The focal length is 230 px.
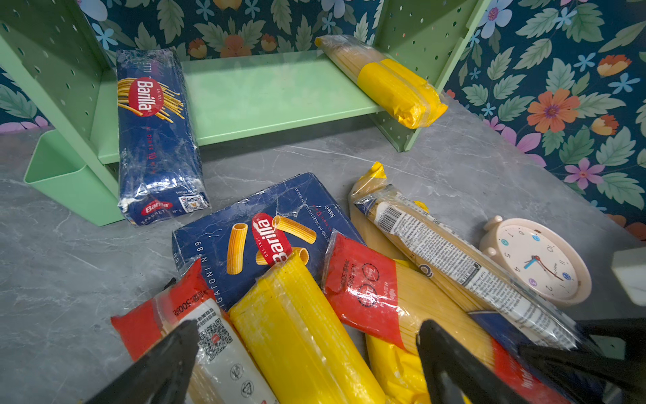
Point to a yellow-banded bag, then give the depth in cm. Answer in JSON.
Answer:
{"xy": [279, 307], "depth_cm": 21.6}

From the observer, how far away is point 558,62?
0.48m

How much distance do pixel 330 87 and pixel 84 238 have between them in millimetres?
420

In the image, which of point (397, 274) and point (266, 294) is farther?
point (397, 274)

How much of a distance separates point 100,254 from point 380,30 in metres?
0.61

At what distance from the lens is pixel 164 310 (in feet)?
0.64

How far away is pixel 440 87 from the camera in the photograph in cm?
36.7

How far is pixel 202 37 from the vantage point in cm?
47.5

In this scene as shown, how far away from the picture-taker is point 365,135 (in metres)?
0.51

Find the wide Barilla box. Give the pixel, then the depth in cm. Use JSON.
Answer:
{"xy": [216, 241], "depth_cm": 27.2}

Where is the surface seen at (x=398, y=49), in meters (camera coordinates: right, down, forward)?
(0.172, -0.279, 0.437)

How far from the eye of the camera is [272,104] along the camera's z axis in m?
0.32

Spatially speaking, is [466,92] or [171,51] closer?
[171,51]

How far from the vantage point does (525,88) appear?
0.54 metres

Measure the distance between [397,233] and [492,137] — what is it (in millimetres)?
470

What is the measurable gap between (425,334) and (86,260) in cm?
41.1

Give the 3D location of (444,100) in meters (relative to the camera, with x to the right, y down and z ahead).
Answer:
(0.380, -0.273, 0.634)

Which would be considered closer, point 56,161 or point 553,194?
point 56,161

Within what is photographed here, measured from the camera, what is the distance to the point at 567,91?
483mm
